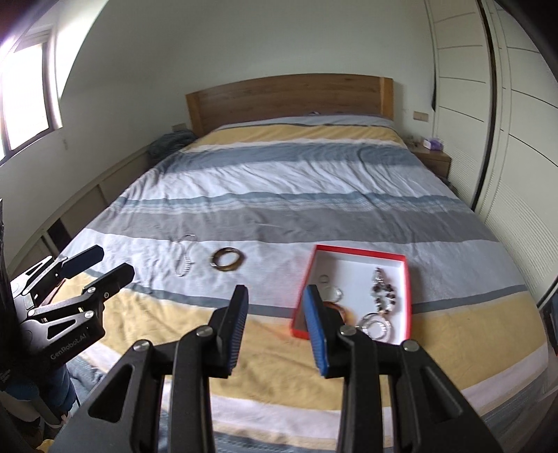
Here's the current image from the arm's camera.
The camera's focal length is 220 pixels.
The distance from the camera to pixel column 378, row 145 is 114 centimeters.
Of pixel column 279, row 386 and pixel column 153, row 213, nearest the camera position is pixel column 279, row 386.
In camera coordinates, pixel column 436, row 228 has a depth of 50 centimeters.
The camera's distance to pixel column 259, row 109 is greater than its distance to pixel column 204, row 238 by 103 centimeters.
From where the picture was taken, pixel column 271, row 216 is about 63 centimeters away.
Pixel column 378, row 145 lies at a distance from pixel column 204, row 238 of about 115 centimeters.
